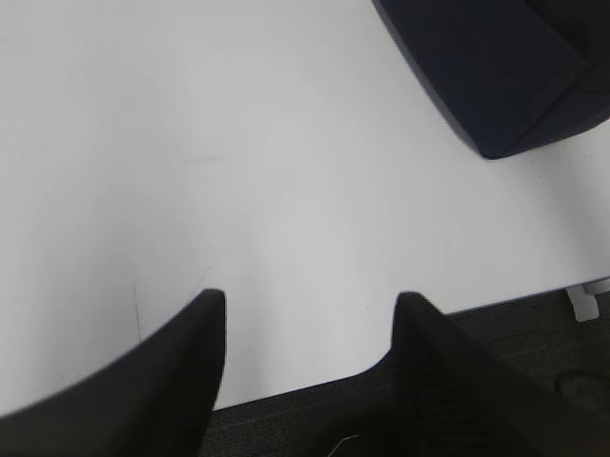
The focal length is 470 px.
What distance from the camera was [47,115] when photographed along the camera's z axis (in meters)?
0.39

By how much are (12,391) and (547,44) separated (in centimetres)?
41.3

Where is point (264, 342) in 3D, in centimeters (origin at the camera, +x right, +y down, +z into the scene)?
(-2.8, 9.0, 32.4)

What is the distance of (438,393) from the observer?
8.8cm

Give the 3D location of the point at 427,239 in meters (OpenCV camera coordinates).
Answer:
(0.093, 0.020, 0.357)

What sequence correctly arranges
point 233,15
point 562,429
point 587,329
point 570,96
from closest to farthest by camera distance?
point 562,429 → point 570,96 → point 233,15 → point 587,329

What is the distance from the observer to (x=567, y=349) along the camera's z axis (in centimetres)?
109.4

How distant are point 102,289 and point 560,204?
1.150 ft

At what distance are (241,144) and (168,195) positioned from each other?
0.07 metres

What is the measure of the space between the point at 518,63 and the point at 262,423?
86.7cm

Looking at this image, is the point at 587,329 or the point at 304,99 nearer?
the point at 304,99

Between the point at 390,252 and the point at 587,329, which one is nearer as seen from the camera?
the point at 390,252

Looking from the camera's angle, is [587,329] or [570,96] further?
[587,329]

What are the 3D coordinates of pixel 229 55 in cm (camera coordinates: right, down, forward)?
(-6.7, -13.9, 41.6)

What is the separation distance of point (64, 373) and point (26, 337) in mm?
38

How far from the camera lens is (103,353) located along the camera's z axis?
1.046 feet

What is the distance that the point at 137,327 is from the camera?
326 millimetres

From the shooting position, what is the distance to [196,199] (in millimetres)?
364

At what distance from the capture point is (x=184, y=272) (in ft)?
1.12

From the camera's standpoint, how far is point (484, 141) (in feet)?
1.28

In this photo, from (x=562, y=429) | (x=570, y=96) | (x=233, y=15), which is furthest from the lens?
(x=233, y=15)

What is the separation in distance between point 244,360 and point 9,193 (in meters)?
0.22

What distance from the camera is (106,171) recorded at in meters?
0.37
